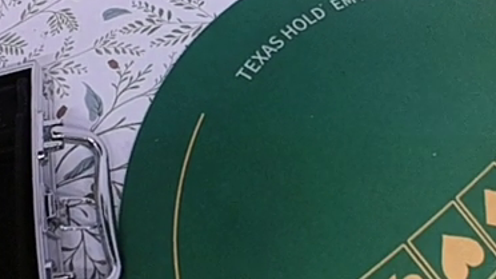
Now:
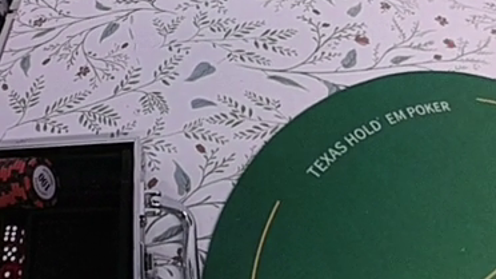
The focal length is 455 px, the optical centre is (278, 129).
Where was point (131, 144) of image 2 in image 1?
[27, 72]
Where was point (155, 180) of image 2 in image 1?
[64, 108]
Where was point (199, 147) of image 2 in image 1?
[111, 63]
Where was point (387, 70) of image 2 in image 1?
out of view
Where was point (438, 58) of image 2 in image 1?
out of view
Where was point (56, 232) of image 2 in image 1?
out of view
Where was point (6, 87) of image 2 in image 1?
out of view
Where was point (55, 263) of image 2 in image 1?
out of view
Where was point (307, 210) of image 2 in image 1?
[237, 121]
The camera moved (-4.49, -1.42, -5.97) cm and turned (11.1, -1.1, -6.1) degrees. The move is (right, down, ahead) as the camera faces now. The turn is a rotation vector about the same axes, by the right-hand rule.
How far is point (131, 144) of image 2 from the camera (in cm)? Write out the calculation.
Match in image 1: (27, 72)
Lens distortion: too large to triangulate
Estimated depth ≈ 33.8 cm
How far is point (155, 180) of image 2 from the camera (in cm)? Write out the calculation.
Match in image 1: (64, 108)
Lens distortion: too large to triangulate
Estimated depth ≈ 35.4 cm
